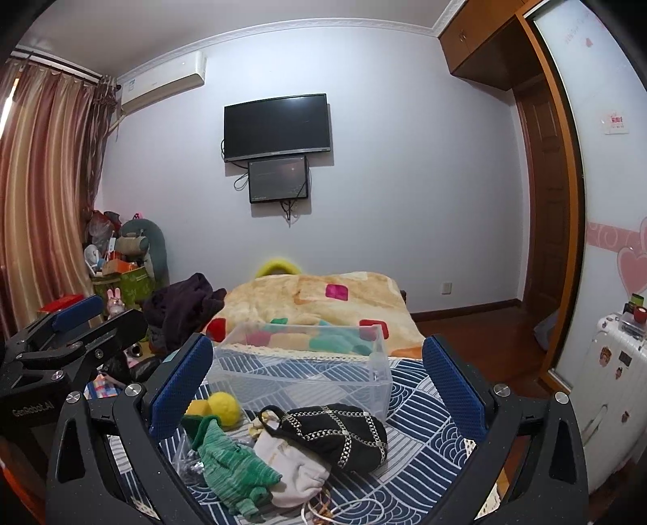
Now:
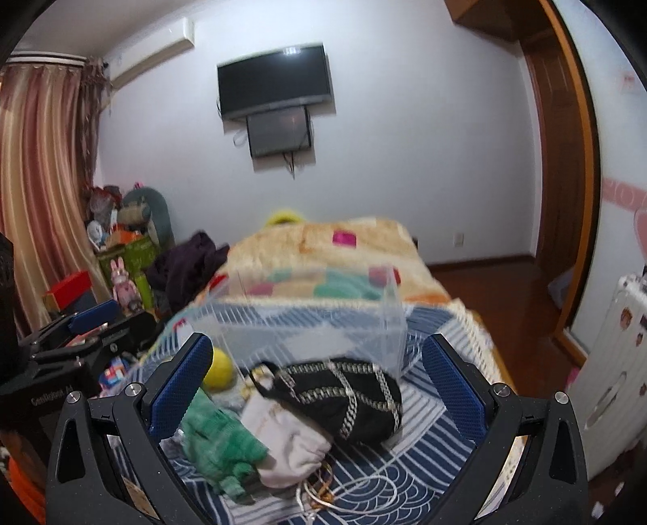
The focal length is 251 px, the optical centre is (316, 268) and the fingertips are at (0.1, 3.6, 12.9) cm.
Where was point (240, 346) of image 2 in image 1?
[245, 391]
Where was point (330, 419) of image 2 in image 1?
[330, 453]
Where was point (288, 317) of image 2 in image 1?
[287, 368]
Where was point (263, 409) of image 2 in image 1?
[272, 445]
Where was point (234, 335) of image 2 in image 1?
[238, 381]
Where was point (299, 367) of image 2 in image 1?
[301, 411]
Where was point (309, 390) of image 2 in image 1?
[312, 430]
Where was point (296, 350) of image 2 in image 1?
[296, 397]
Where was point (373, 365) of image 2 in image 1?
[363, 410]
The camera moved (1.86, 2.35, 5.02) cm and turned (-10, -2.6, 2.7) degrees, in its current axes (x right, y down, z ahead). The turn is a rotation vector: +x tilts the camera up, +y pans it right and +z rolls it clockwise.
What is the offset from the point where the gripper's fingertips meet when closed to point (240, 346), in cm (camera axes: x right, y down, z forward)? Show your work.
Same point in image 1: (245, 391)
Lens distortion: too large to triangulate
Depth by eye ≈ 26.9 cm
Right of the camera ≈ -8.7 cm
Down from the camera ≈ 8.9 cm
Offset = (right, down, depth) - fingertips = (-8.7, 8.9, 26.9) - (0.1, 3.6, 12.9) = (-8.8, 5.3, 14.0) cm
Would the fingertips close on that exact spot? no
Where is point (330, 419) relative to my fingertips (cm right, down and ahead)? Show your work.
Same point in image 1: (330, 453)
Lens distortion: too large to triangulate
Depth by eye ≈ 16.4 cm
Right of the camera ≈ 1.1 cm
Down from the camera ≈ 11.3 cm
Offset = (right, down, depth) - fingertips = (1.1, 11.3, 16.4) - (0.1, 3.6, 12.9) = (1.0, 7.7, 3.5) cm
Would the fingertips close on that exact spot? no
